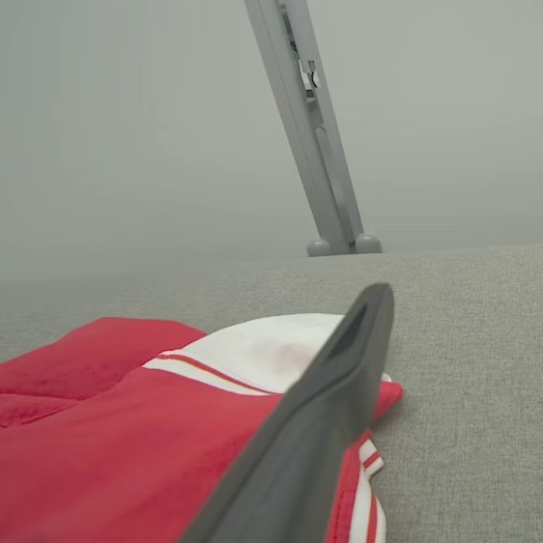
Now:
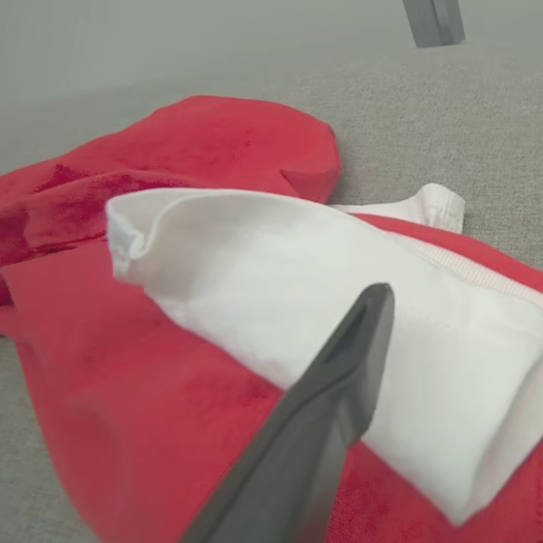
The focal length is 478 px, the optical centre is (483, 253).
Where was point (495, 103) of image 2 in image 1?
hidden
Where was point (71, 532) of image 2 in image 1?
out of view
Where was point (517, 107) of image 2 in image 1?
hidden
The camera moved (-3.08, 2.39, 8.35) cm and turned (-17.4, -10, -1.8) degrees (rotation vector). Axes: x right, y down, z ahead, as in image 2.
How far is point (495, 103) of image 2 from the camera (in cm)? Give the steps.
Same point in image 1: hidden, so can't triangulate
Estimated depth ≈ 27.6 cm
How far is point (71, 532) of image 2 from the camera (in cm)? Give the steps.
Same point in image 1: out of view, so can't triangulate
Estimated depth ≈ 15.0 cm
